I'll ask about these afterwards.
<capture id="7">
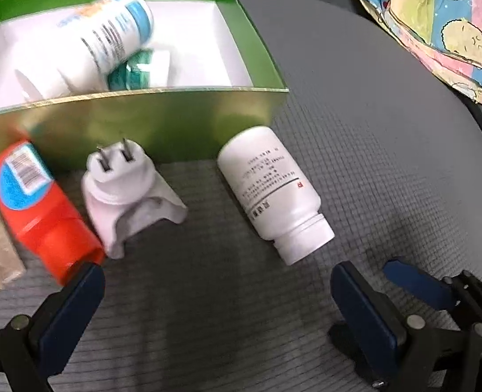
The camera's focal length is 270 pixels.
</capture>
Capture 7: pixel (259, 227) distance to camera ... 15.3 cm
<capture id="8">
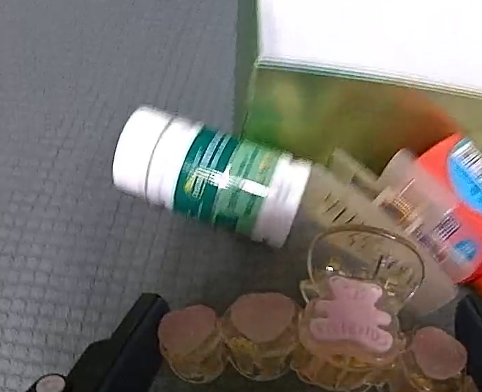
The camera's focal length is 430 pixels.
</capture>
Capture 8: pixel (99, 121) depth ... 20.6 cm
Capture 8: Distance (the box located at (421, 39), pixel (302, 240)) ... 20.9 cm
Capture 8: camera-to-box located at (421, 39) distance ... 29.0 cm
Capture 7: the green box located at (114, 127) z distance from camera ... 13.5 cm
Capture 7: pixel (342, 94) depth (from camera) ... 28.7 cm
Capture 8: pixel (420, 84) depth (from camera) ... 15.7 cm
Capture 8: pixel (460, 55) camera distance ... 28.8 cm
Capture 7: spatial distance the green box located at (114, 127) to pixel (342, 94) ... 25.5 cm
